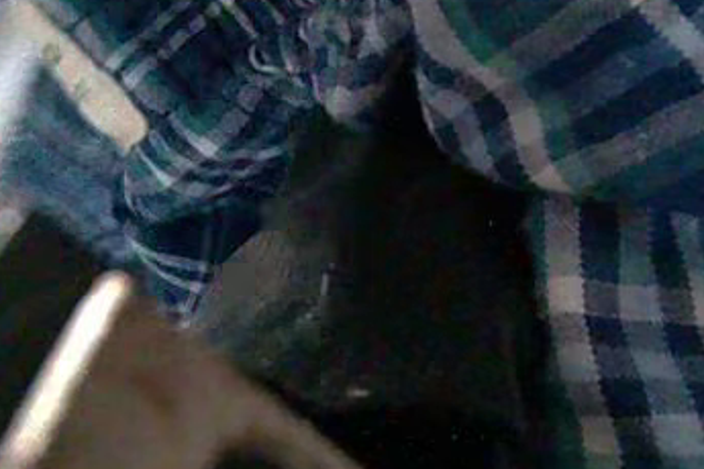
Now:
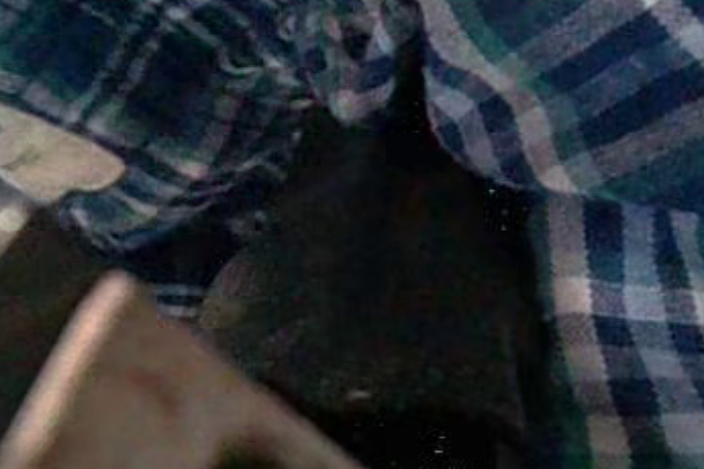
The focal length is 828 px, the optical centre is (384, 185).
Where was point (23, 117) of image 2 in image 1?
moved
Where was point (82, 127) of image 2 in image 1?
moved
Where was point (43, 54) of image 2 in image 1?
moved
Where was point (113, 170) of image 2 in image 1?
moved
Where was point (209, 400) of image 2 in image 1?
on the gripper
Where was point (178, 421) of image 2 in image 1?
on the gripper
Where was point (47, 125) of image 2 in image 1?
moved
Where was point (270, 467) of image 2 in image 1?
on the gripper
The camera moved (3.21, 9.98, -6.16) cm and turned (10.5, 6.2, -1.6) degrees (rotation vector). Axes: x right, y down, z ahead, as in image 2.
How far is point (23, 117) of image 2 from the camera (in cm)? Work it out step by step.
In image 1: it moved, so can't triangulate
Depth by eye: about 10.8 cm
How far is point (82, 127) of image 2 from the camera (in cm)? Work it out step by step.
In image 1: it moved, so can't triangulate
Depth by eye: about 10.8 cm
